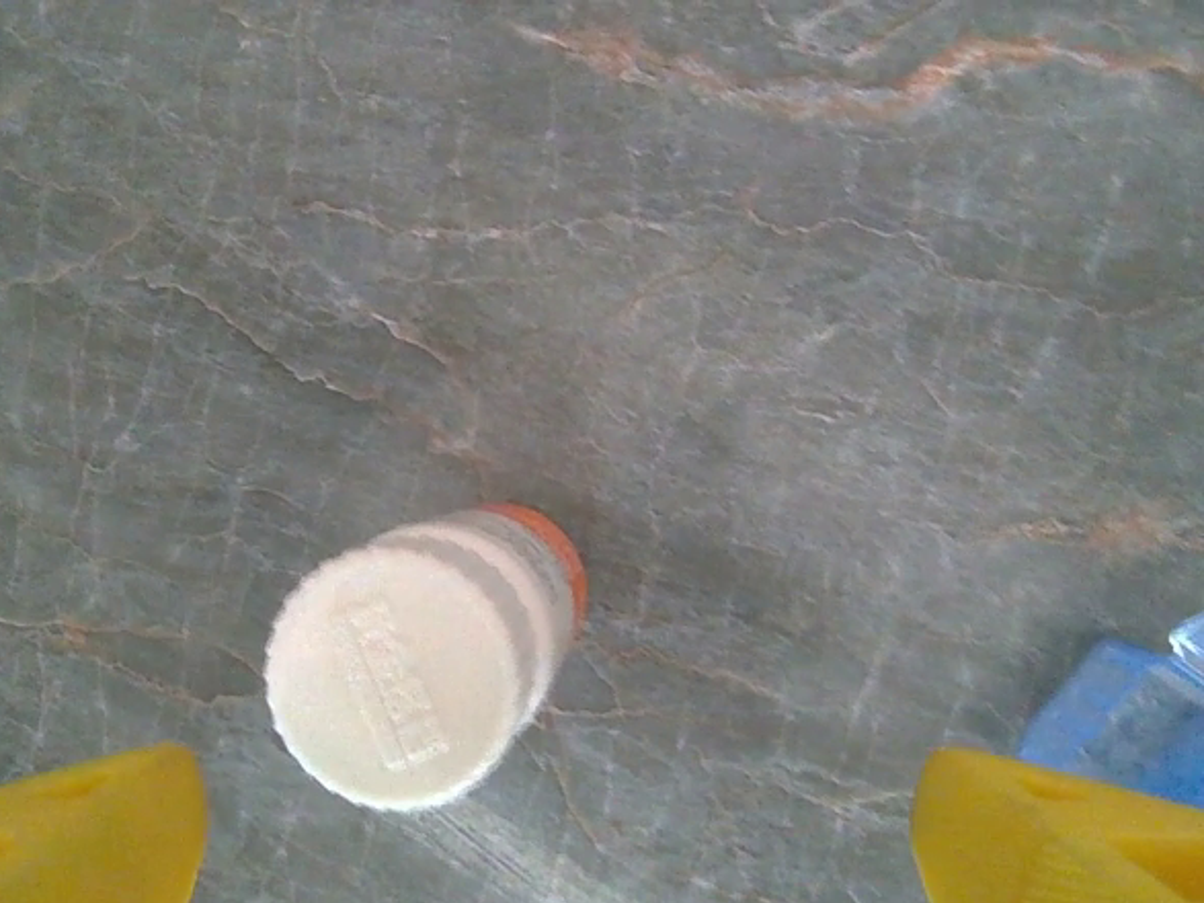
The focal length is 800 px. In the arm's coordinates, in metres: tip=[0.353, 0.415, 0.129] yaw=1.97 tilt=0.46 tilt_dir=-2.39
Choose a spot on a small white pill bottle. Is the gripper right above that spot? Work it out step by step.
Small white pill bottle: pixel (421, 668)
Where the gripper would land: (631, 619)
Offset right in the picture ≈ -0.025 m
Offset up in the picture ≈ 0.007 m (measured in the arm's xy plane; from this camera angle, the point appears below the landing spot)
Picture right, in the arm's axes = (cos(yaw), sin(yaw)) = (cos(1.97), sin(1.97)) = (-0.389, 0.921)
Picture up, in the arm's axes = (-sin(yaw), cos(yaw)) = (-0.921, -0.389)
Move = offset right × picture right + offset up × picture up = -0.025 × (-0.389, 0.921) + 0.007 × (-0.921, -0.389) = (0.003, -0.026) m
New position = tip + move = (0.353, 0.415) + (0.003, -0.026) = (0.356, 0.389) m
Length of the move = √(0.003² + (-0.026)²) = 0.026 m
Lined up (within 0.02 m)? 0.026 ≥ 0.02, so no
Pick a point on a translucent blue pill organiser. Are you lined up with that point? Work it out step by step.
Translucent blue pill organiser: pixel (1122, 719)
Where the gripper would land: (631, 619)
Offset right in the picture ≈ 0.106 m
Offset up in the picture ≈ -0.016 m
Picture right, in the arm's axes = (cos(yaw), sin(yaw)) = (cos(1.97), sin(1.97)) = (-0.389, 0.921)
Picture up, in the arm's axes = (-sin(yaw), cos(yaw)) = (-0.921, -0.389)
Move = offset right × picture right + offset up × picture up = 0.106 × (-0.389, 0.921) + (-0.016) × (-0.921, -0.389) = (-0.026, 0.104) m
New position = tip + move = (0.353, 0.415) + (-0.026, 0.104) = (0.327, 0.519) m
Length of the move = √((-0.026)² + 0.104²) = 0.107 m
Lined up (within 0.02 m)? 0.107 ≥ 0.02, so no
